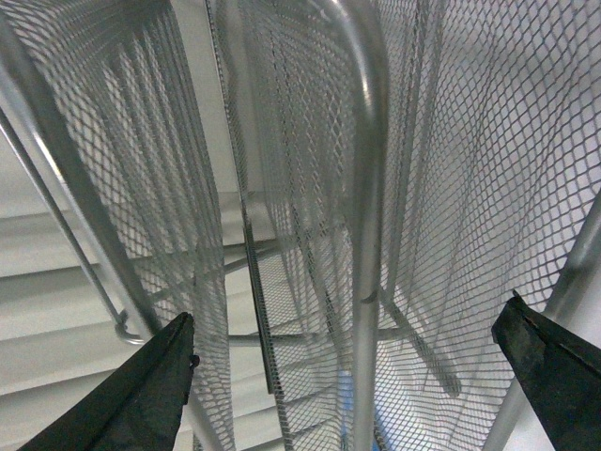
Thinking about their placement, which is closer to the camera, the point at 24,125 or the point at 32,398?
the point at 24,125

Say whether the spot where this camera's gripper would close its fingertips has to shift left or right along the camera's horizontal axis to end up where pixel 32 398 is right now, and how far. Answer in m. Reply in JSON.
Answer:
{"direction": "left", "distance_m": 0.359}

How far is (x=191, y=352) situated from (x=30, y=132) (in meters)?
0.061

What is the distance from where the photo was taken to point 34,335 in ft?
1.424

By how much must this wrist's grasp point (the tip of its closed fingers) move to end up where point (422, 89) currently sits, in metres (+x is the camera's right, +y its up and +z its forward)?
(0.051, 0.090, 0.079)

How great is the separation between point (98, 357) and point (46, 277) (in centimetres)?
12.8

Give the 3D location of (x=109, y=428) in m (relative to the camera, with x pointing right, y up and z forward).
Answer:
(-0.033, -0.034, 0.063)

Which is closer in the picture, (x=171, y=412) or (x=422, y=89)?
(x=171, y=412)

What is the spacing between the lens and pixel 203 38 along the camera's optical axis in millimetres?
332

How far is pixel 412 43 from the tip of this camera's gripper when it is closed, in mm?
145

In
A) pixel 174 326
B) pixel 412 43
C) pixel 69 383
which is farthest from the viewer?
pixel 69 383

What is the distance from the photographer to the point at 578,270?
0.098 meters

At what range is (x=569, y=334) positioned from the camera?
82 mm

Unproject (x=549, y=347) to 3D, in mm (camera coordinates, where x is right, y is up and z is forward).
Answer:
(55, -26, 81)

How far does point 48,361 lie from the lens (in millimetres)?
454

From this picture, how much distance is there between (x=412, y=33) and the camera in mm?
176

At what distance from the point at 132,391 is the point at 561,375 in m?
0.088

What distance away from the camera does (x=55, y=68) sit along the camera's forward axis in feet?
0.249

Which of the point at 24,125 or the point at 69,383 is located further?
the point at 69,383

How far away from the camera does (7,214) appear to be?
35.8 centimetres

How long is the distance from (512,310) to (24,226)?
0.430 metres

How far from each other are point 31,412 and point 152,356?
1.847 feet

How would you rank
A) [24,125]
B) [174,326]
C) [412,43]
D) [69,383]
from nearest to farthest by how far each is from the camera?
1. [24,125]
2. [174,326]
3. [412,43]
4. [69,383]

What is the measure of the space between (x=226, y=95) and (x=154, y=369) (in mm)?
330

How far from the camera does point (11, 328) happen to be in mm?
422

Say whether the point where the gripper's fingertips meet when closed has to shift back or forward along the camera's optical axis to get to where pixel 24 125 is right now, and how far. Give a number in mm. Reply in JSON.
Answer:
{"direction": "back", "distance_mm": 33}

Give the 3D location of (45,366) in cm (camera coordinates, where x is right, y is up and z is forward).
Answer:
(-31.5, -16.9, 45.7)
